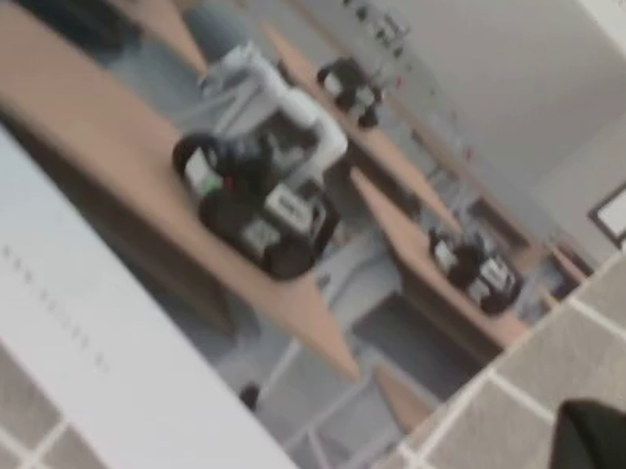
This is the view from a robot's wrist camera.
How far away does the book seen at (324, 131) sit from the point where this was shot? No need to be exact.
From where the picture was taken, the book seen at (324, 131) is about 0.33 m away.
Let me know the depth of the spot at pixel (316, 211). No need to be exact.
Judging by eye, the spot at pixel (316, 211) is 0.32 m from the camera.
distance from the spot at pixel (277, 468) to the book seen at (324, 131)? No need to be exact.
Going straight from the spot at pixel (277, 468) to the book seen at (324, 131) covers 0.11 m.
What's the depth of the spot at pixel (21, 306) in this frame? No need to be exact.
The spot at pixel (21, 306) is at a depth of 0.30 m.
